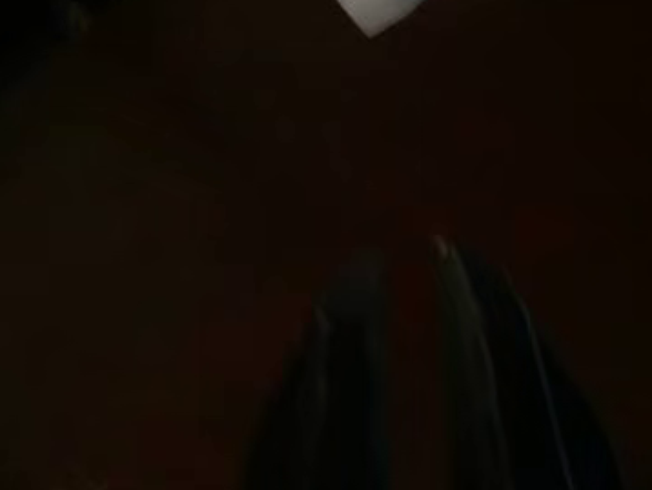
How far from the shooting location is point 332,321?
87 millimetres

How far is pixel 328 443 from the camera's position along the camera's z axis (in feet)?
0.26

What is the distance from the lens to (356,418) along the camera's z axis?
7.8 cm

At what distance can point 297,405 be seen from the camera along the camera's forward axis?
0.08 m

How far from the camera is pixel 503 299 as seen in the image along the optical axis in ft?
0.29

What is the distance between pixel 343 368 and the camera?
84 mm

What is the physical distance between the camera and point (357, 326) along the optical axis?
0.285 feet

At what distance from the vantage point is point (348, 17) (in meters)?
0.34

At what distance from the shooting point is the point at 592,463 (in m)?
0.07
